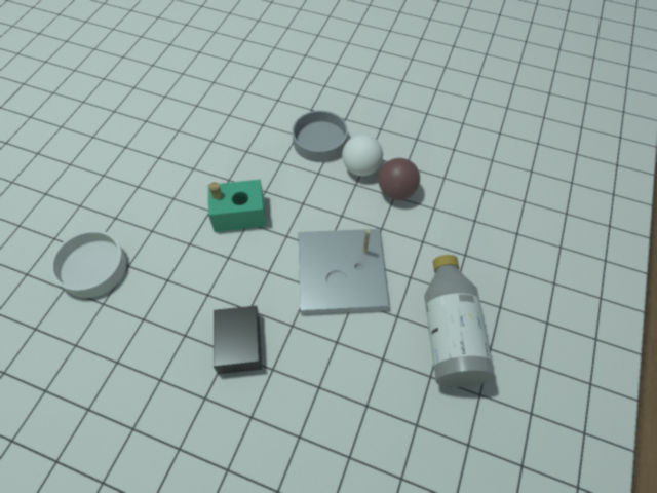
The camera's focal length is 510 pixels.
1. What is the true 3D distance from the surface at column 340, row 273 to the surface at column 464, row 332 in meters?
roughly 0.171 m
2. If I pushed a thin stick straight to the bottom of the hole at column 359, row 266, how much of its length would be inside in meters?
roughly 0.006 m
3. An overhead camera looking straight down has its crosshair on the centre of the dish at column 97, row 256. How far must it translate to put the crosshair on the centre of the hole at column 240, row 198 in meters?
roughly 0.202 m
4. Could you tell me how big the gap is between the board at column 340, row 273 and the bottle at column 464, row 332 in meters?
roughly 0.043 m
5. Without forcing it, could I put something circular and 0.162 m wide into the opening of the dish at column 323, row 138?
no
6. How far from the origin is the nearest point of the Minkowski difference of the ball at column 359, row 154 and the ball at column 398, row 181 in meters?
roughly 0.007 m
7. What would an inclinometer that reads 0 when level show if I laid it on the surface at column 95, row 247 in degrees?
roughly 1 degree
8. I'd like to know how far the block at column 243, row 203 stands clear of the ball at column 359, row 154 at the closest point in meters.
roughly 0.118 m
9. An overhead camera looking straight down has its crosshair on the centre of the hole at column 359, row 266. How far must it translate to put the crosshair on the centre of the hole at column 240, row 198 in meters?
roughly 0.174 m
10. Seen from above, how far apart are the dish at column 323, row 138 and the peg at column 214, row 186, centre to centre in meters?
roughly 0.184 m
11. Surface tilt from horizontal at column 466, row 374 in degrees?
roughly 88 degrees
